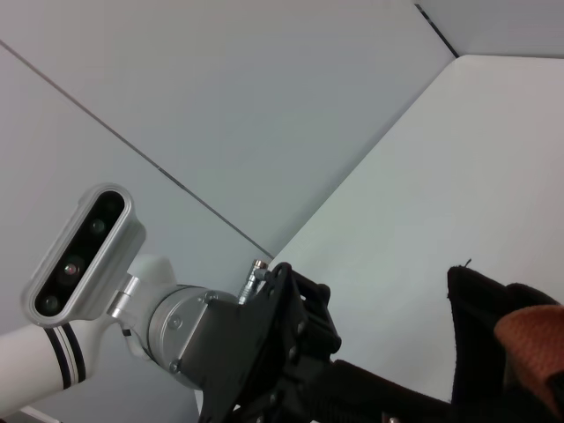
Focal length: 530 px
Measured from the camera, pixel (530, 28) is 60 cm away.
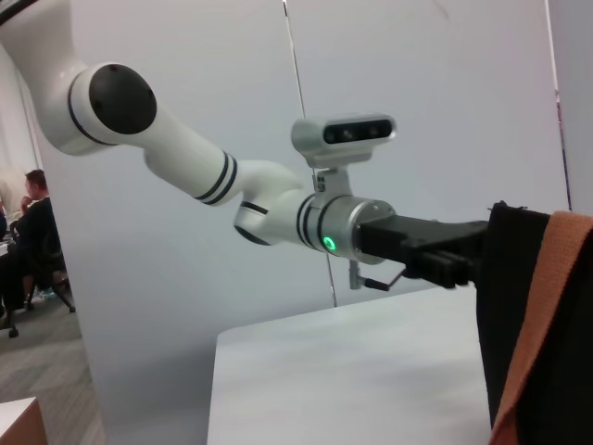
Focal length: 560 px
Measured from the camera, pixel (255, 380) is 63 cm away.
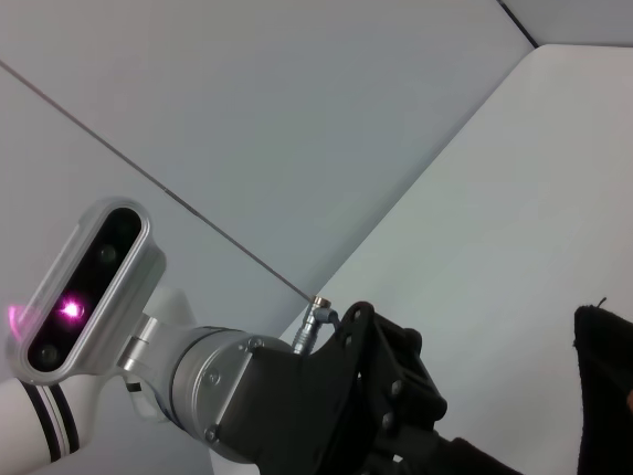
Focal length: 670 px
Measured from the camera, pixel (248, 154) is 72 cm away.
